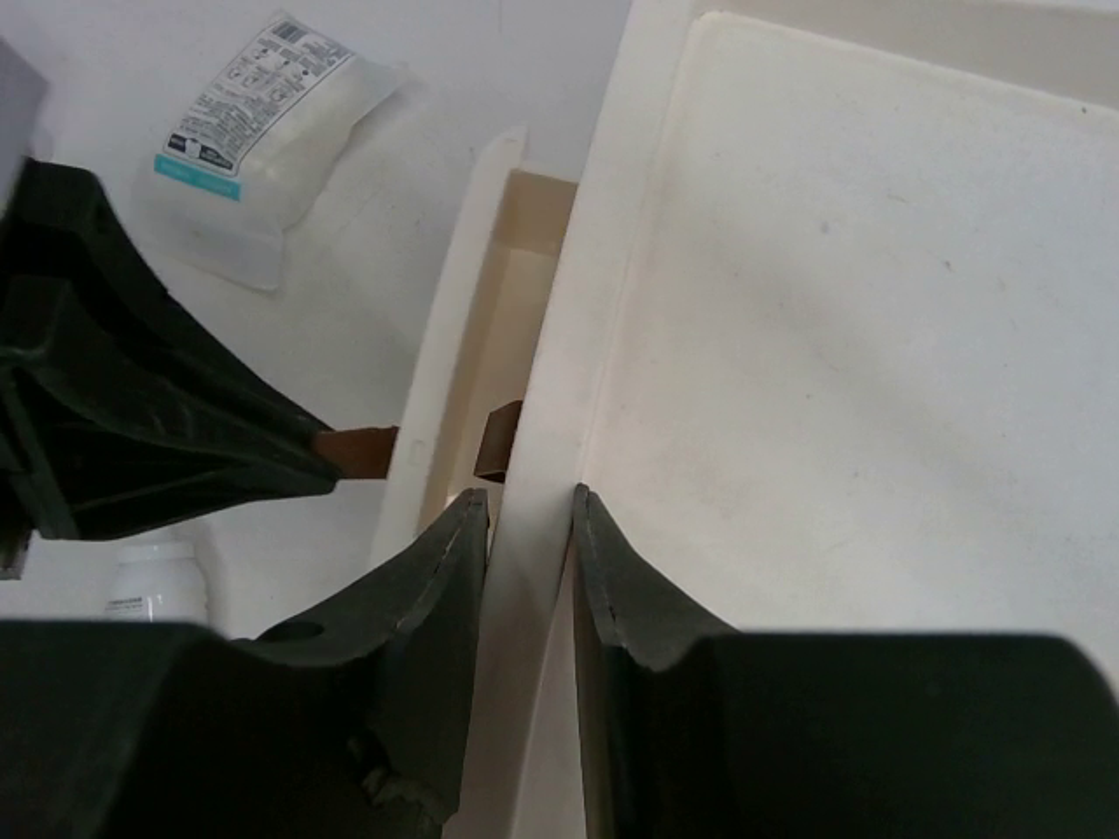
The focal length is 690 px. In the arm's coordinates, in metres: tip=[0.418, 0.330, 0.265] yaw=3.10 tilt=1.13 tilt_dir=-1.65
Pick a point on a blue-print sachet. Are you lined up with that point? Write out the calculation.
Blue-print sachet: at (264, 131)
Where the gripper would land, going straight down: (531, 506)
Gap right in the picture ≈ -0.141 m
Gap up in the picture ≈ 0.227 m
Picture right, in the arm's axes = (cos(yaw), sin(yaw)) = (cos(3.10), sin(3.10)) = (-0.999, 0.042)
Picture up, in the arm's axes = (-sin(yaw), cos(yaw)) = (-0.042, -0.999)
Move = gap right × picture right + gap up × picture up = -0.141 × (-0.999, 0.042) + 0.227 × (-0.042, -0.999) = (0.131, -0.233) m
Target = tip + move = (0.418, 0.330) + (0.131, -0.233) = (0.549, 0.097) m
Length of the move = √(0.131² + (-0.233)²) = 0.267 m
Lined up (within 0.02 m)? 0.267 ≥ 0.02, so no
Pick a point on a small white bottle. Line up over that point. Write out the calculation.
Small white bottle: at (158, 577)
Where the gripper would land, going straight down: (531, 506)
Gap right in the picture ≈ -0.173 m
Gap up in the picture ≈ -0.010 m
Picture right, in the arm's axes = (cos(yaw), sin(yaw)) = (cos(3.10), sin(3.10)) = (-0.999, 0.042)
Picture up, in the arm's axes = (-sin(yaw), cos(yaw)) = (-0.042, -0.999)
Move = gap right × picture right + gap up × picture up = -0.173 × (-0.999, 0.042) + (-0.010) × (-0.042, -0.999) = (0.173, 0.003) m
Target = tip + move = (0.418, 0.330) + (0.173, 0.003) = (0.591, 0.333) m
Length of the move = √(0.173² + 0.003²) = 0.173 m
Lined up before the move (within 0.02 m)? 0.173 ≥ 0.02, so no
